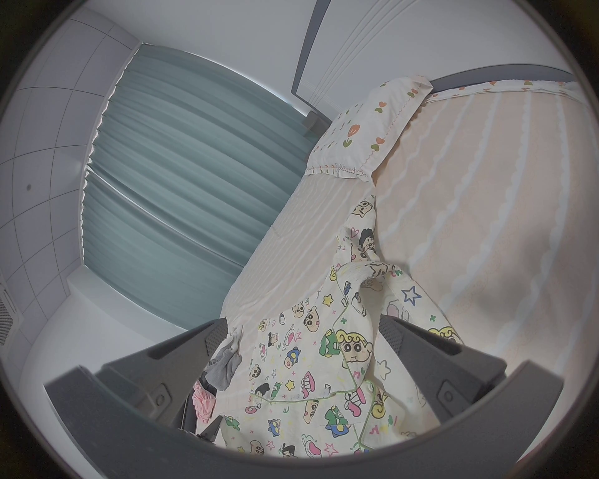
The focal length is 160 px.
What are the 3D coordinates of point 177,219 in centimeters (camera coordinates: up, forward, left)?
(21.3, 142.5, 126.1)

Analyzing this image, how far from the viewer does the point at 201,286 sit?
177.8 cm

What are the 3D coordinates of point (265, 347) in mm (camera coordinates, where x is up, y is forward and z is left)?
(-320, 423, 103)

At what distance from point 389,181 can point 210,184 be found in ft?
4.988

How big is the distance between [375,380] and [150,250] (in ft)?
7.506

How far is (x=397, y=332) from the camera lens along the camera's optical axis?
0.068 metres

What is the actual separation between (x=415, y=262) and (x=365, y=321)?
11.4 cm

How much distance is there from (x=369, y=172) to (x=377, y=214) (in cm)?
11.6

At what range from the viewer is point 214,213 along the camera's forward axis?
1476mm

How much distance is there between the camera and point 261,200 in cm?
150.4

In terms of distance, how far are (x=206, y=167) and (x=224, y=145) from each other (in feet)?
0.851

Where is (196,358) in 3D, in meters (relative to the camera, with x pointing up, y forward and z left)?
(-0.055, 0.056, 0.048)

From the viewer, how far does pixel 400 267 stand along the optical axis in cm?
21.7

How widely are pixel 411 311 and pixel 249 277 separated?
3.436 feet

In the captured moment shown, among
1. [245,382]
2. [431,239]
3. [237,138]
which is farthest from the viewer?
[237,138]

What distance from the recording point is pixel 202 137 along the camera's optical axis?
117.1 cm

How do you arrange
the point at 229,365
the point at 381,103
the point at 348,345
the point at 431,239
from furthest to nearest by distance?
the point at 229,365, the point at 381,103, the point at 431,239, the point at 348,345

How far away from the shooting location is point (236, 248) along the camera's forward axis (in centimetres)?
165.5

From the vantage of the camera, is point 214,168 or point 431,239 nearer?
point 431,239

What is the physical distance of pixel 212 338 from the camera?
0.073 metres

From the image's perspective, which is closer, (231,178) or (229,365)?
(229,365)

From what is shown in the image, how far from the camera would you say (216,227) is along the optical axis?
153.7cm

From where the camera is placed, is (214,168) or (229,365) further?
(214,168)
